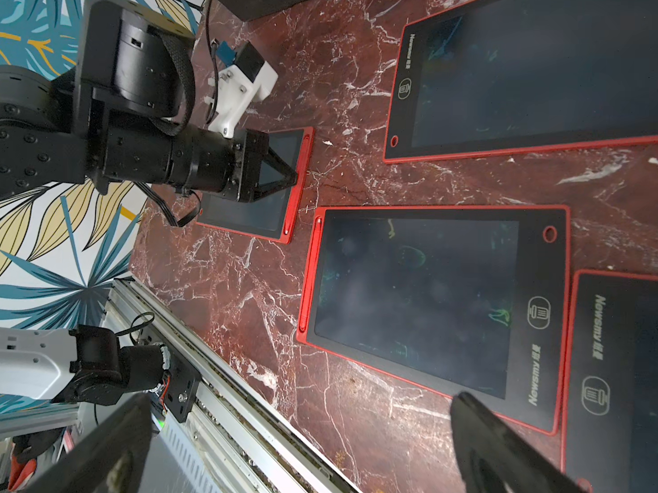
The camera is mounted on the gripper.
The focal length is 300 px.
- Camera-to-spot at pixel (x=597, y=403) range?
- 20.5 cm
- How far does the camera sit from the spot at pixel (x=635, y=102)?
- 21.7 cm
- the depth at the spot at pixel (x=264, y=119)?
- 44.1 cm
